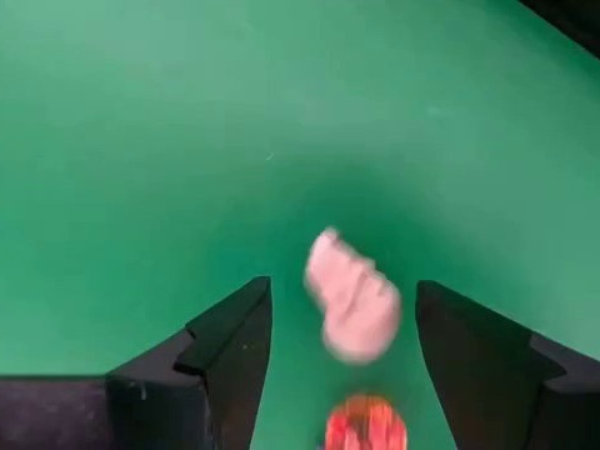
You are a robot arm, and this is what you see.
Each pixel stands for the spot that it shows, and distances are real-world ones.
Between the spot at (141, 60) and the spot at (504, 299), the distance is 13.5 cm.
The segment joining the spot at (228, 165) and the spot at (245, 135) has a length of 1.1 cm.
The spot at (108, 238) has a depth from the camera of 13.4 cm.
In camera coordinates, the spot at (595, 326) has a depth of 12.0 cm.
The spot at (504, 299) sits 12.2 cm from the camera.
